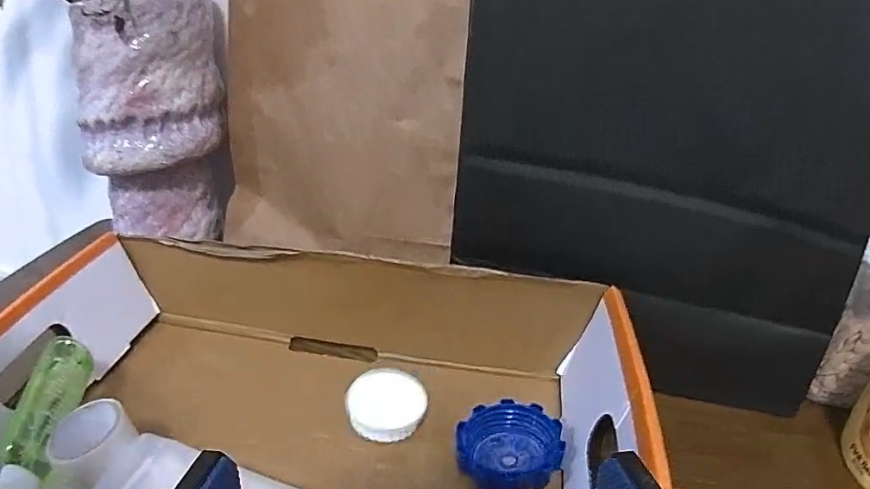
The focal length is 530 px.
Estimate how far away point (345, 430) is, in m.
0.27
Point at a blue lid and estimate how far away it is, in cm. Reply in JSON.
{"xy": [508, 445], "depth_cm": 24.1}
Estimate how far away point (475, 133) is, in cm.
27.8
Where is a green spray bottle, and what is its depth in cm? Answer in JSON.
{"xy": [44, 405], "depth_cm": 21.0}
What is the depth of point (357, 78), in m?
0.32
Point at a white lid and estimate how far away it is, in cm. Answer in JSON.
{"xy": [385, 403], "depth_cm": 27.0}
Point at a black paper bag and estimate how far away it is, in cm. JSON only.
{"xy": [677, 88], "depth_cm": 23.1}
